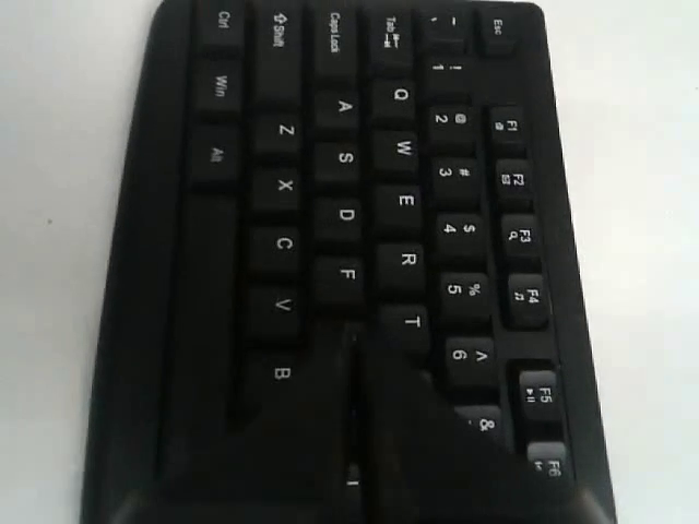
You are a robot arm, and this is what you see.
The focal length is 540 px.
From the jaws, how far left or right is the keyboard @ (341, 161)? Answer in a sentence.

The left/right displacement of the keyboard @ (341, 161) relative to the tool tip is 0.3 cm left.

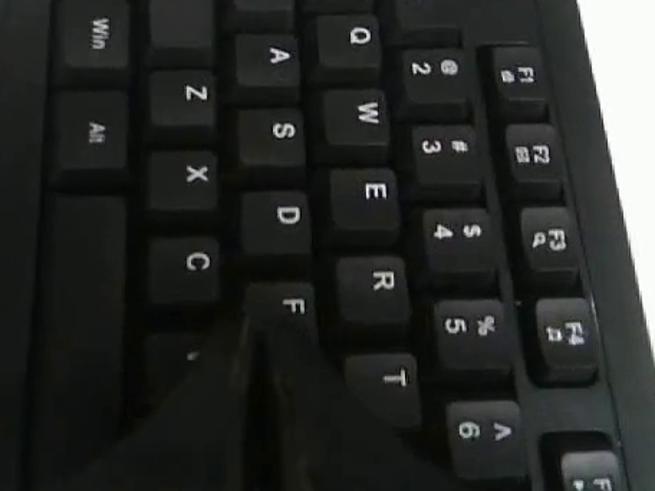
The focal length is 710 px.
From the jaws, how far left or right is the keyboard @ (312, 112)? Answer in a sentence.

The left/right displacement of the keyboard @ (312, 112) relative to the tool tip is 1.3 cm right.

